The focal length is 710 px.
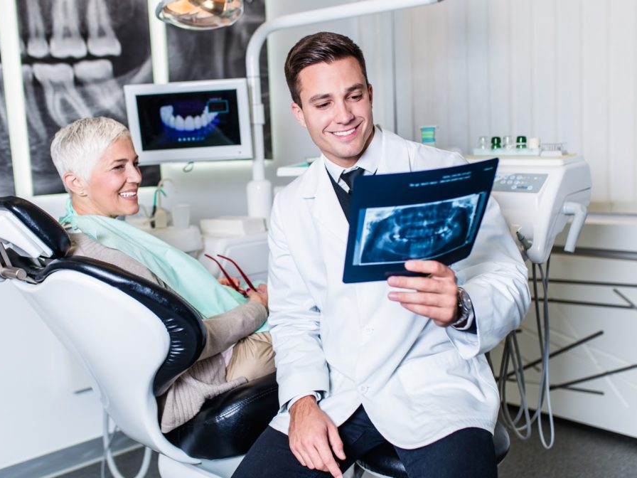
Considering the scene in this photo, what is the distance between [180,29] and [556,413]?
2054 millimetres

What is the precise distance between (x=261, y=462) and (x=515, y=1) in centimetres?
212

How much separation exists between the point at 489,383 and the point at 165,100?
5.22ft

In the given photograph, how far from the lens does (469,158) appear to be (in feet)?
7.24

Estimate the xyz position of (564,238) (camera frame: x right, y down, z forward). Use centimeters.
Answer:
(88, 0, 254)

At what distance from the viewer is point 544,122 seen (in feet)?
8.90

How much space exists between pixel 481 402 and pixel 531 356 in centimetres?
144

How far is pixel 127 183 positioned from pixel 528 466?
5.27ft

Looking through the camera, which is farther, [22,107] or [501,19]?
[501,19]

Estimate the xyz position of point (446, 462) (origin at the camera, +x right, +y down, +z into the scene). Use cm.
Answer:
(22, 39, 122)

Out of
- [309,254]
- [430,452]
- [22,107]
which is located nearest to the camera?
[430,452]

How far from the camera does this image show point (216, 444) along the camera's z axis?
4.83 feet

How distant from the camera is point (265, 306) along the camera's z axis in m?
1.84

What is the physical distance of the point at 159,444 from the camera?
1.49 meters

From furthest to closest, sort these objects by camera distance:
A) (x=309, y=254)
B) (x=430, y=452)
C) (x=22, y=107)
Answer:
(x=22, y=107), (x=309, y=254), (x=430, y=452)

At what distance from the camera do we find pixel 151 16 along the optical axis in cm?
265

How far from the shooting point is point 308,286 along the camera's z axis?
151 centimetres

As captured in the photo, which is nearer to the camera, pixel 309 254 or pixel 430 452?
pixel 430 452

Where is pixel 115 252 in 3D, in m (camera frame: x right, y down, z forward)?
(-0.44, 0.03, 1.53)

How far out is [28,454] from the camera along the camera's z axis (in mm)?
2404

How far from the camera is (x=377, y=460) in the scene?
135 cm

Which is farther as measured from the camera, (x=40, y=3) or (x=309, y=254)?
(x=40, y=3)

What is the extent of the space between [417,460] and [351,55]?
79cm
